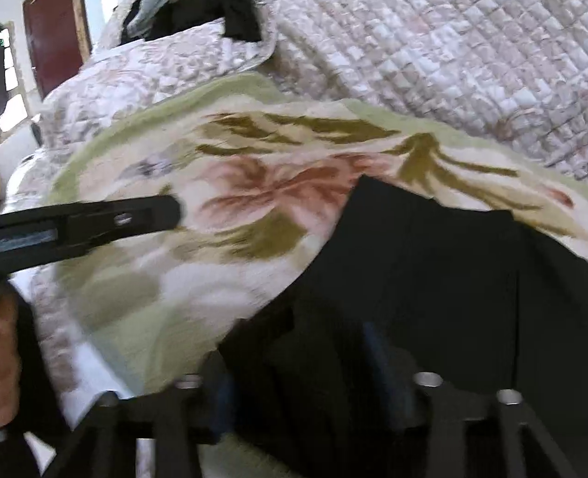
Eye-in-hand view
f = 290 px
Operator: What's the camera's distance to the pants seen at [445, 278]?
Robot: 152 mm
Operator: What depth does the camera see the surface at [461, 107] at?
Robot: 370 mm
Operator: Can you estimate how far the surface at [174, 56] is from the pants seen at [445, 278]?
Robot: 534 mm
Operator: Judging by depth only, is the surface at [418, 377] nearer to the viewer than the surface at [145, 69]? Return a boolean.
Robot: True
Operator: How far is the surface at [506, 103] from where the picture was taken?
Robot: 316 mm
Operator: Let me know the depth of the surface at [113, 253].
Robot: 215 mm
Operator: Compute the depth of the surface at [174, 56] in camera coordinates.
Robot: 405 mm
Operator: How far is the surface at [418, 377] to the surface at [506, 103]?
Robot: 459 mm
